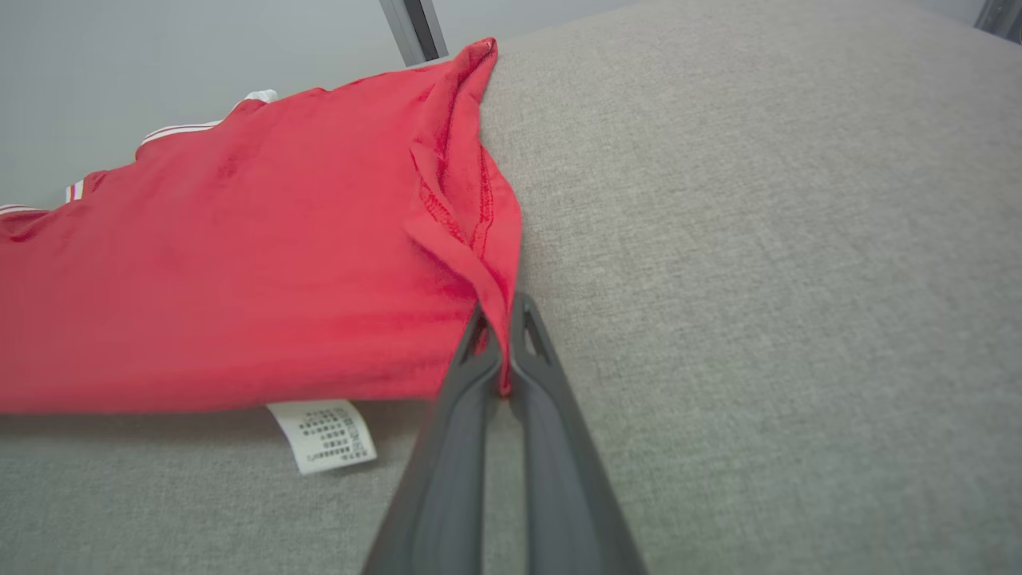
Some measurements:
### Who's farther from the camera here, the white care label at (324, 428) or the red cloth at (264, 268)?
Between the white care label at (324, 428) and the red cloth at (264, 268), the more distant from the lens is the red cloth.

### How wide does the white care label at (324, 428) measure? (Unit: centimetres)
Width-wise, the white care label at (324, 428) comes in at 2.6 cm.

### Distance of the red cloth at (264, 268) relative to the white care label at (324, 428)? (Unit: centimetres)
The straight-line distance between the white care label at (324, 428) and the red cloth at (264, 268) is 9.7 cm.

